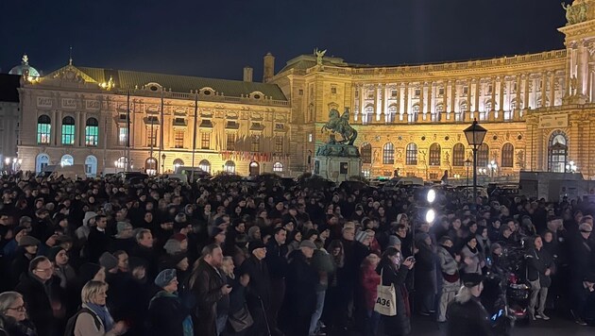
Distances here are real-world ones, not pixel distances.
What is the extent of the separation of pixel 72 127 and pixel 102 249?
70192 millimetres

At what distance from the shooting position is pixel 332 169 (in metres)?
43.4

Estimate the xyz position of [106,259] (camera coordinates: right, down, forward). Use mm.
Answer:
(-2463, 1174, 7672)

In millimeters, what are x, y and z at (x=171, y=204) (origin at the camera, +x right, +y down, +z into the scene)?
(-3192, 921, 15086)

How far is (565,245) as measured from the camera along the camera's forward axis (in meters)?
12.1

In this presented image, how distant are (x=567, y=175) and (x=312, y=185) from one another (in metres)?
15.6

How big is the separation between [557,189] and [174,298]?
28.4 m

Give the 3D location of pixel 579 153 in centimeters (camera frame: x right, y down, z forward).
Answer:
(2616, -136, 5528)

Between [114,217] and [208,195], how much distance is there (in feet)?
24.9

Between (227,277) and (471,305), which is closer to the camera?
(471,305)

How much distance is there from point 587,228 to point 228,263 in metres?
7.66

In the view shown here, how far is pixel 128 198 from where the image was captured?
17031mm

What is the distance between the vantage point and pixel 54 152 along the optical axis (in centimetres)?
7419

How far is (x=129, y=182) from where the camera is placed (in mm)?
28484

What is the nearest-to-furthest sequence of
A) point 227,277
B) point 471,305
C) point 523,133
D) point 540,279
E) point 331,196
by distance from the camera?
point 471,305 → point 227,277 → point 540,279 → point 331,196 → point 523,133

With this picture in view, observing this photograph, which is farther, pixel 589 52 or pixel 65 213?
pixel 589 52

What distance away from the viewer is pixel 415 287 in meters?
11.8

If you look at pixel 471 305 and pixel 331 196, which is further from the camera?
pixel 331 196

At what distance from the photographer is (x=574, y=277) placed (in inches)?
463

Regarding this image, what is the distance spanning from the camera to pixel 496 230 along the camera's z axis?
13.6 m

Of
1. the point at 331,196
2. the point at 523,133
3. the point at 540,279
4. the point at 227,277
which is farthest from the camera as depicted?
the point at 523,133

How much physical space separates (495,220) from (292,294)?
650 centimetres

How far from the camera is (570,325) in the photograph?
38.9 ft
